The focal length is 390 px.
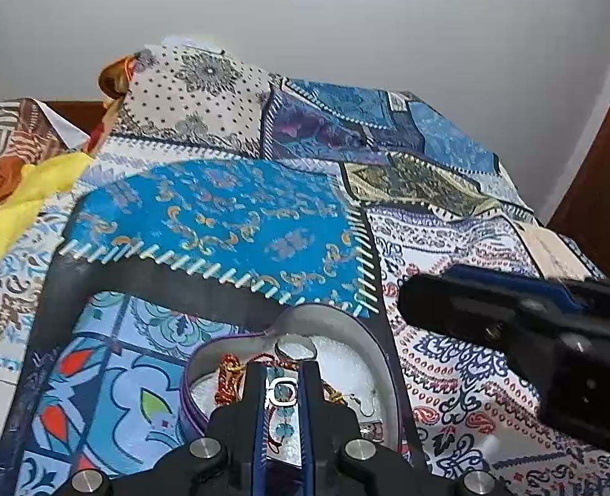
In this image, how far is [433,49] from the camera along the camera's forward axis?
1.39 meters

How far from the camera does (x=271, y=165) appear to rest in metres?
0.43

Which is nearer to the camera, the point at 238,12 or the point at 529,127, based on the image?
the point at 238,12

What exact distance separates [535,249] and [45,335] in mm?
469

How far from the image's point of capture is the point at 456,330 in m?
0.11

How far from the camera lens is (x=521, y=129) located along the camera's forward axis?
5.558ft

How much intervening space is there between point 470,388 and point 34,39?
1.64m

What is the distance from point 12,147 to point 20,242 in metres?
0.67

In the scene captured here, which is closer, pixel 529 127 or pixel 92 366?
pixel 92 366

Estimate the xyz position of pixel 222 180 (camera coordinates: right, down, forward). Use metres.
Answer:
(-0.070, -0.058, 0.320)

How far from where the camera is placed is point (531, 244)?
0.40 meters

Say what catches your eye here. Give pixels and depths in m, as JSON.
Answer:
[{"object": "heart-shaped box", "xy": [372, 356], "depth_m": 0.186}]

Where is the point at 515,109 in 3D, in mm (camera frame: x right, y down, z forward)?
(1045, -701, 1614)

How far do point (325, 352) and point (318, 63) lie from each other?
1.41 metres

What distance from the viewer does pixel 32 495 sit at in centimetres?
10.7

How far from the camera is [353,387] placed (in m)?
0.17

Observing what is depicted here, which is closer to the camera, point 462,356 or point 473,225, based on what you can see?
point 462,356

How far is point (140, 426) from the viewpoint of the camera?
14.8 centimetres
